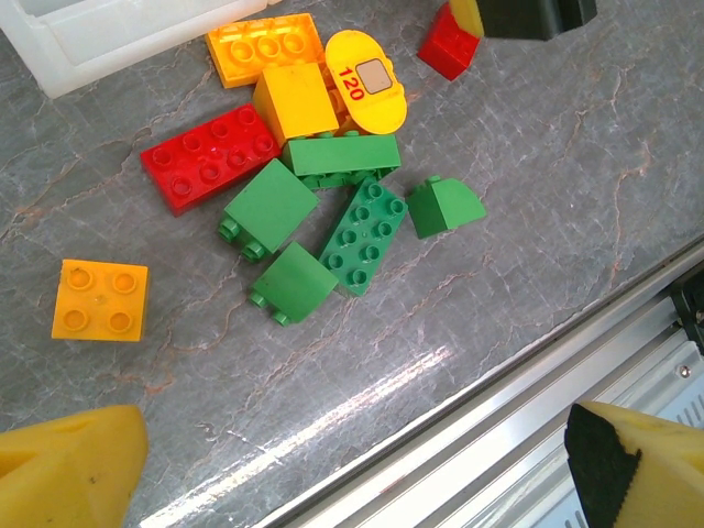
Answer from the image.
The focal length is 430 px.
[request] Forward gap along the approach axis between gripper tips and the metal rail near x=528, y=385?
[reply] 17 cm
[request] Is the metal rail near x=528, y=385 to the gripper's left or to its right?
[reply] right
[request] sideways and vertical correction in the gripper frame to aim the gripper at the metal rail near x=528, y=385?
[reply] 12 cm right, 13 cm down
